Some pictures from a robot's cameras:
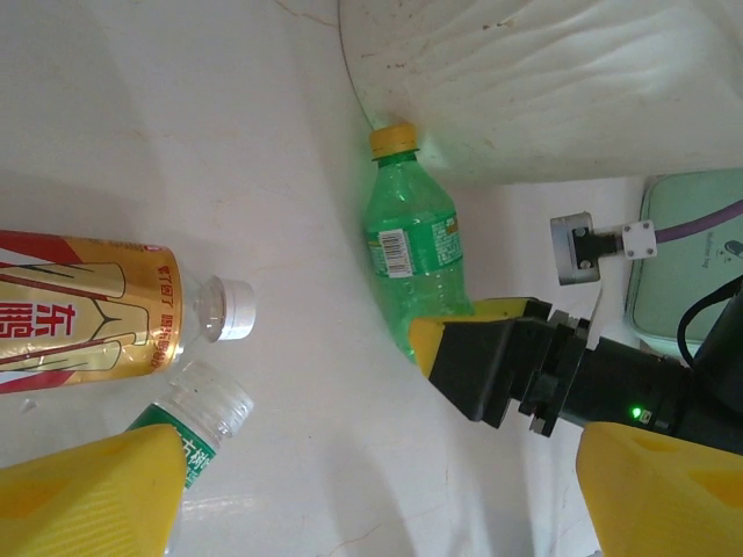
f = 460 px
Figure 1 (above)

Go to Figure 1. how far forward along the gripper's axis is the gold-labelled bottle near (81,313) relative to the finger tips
About 71mm.
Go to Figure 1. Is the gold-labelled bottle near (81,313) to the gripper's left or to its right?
Left.
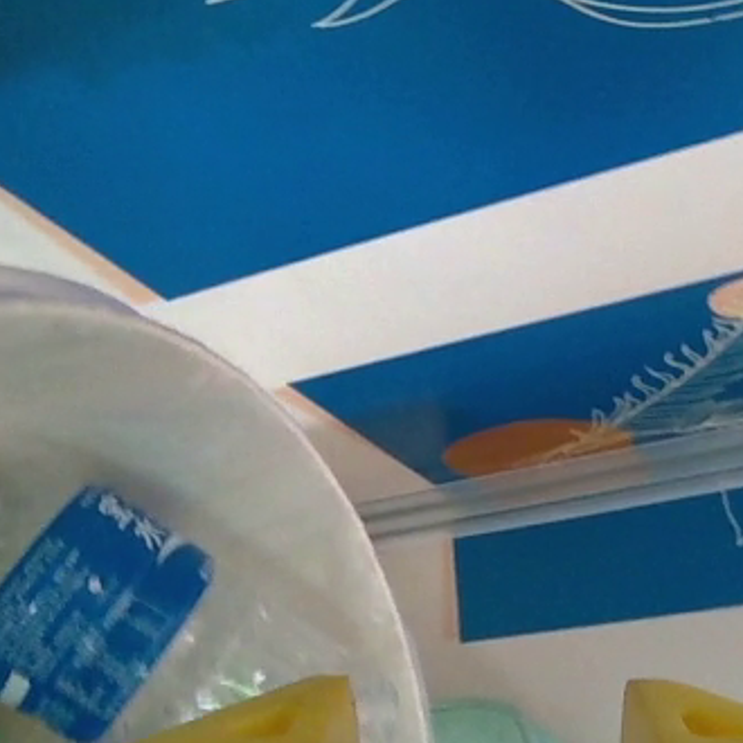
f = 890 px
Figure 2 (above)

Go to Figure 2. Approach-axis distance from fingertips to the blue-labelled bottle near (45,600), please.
About 116mm.
